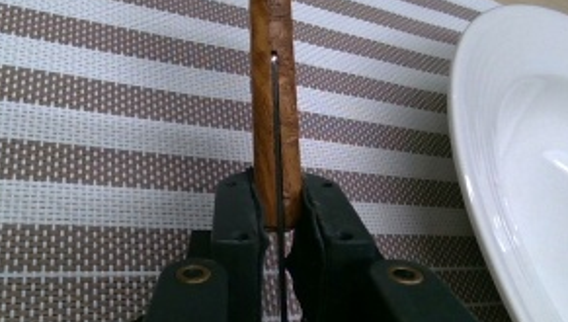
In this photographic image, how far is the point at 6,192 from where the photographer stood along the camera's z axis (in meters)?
0.095

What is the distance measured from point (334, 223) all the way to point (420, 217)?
8.4 cm

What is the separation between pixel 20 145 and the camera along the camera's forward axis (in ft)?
0.334

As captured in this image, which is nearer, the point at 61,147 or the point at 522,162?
the point at 61,147

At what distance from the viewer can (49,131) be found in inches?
4.22

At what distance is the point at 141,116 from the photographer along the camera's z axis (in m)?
0.123

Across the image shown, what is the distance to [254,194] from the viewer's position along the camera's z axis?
0.307 ft

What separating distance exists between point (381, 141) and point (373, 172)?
1.6 cm

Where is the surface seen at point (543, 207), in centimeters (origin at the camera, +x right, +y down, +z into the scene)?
(10.4, 1.9, 18.1)

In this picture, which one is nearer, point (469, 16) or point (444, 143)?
point (444, 143)

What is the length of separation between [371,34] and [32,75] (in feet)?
0.465

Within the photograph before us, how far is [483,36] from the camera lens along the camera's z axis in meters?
0.166

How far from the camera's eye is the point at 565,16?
20.4 centimetres

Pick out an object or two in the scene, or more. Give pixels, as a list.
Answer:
- wooden-handled knife (274, 73)

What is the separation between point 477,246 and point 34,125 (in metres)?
0.154

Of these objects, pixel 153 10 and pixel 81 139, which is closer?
pixel 81 139

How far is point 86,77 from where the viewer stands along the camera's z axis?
0.120 m

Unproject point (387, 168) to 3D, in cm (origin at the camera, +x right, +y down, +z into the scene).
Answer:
(3.7, 0.3, 16.1)
